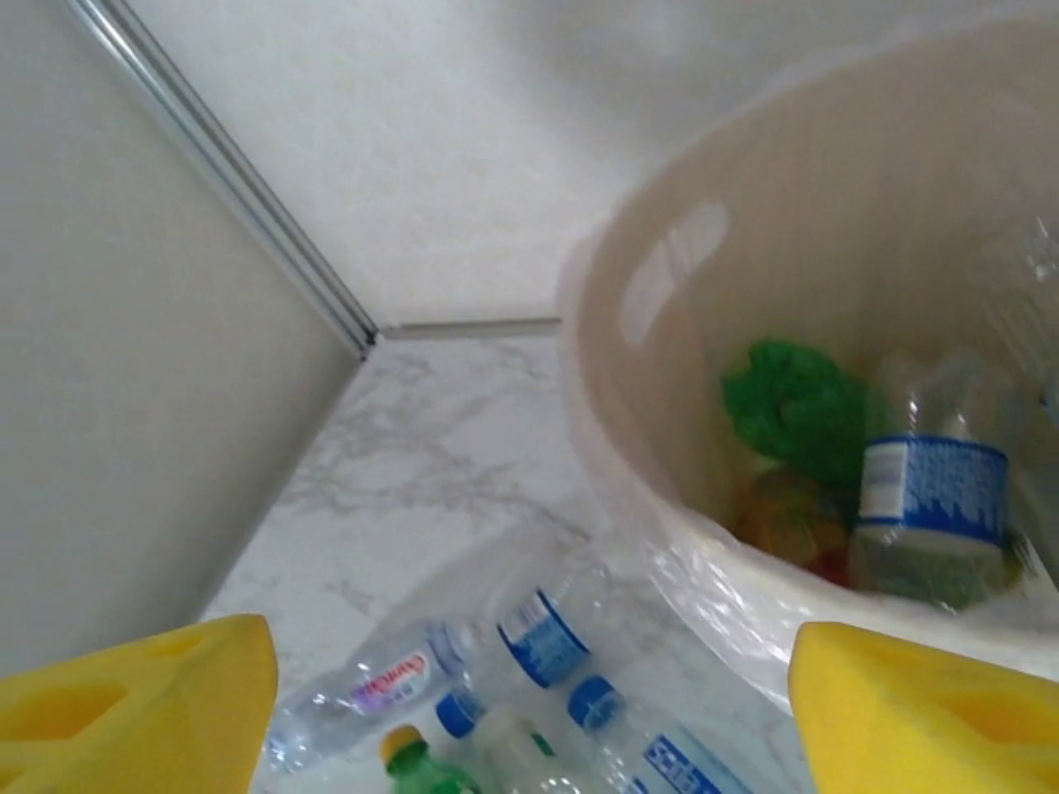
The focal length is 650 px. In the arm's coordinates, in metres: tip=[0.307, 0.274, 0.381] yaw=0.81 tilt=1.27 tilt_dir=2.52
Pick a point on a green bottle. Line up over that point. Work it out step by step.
Green bottle: at (409, 765)
Where the gripper would land: below the image
Error right in the image ≈ -0.232 m
Error up in the image ≈ 0.101 m
Image right, in the arm's axes = (cos(yaw), sin(yaw)) = (cos(0.81), sin(0.81)) = (0.689, 0.724)
Image up, in the arm's axes = (-sin(yaw), cos(yaw)) = (-0.724, 0.689)
Move = error right * image right + error up * image up = -0.232 * (0.689, 0.724) + 0.101 * (-0.724, 0.689) = (-0.233, -0.098) m
Target = tip + move = (0.307, 0.274) + (-0.233, -0.098) = (0.074, 0.176) m
Distance to move = sqrt((-0.233)^2 + (-0.098)^2) = 0.253 m
Lined up before moving (within 0.02 m)? 0.253 >= 0.02, so no
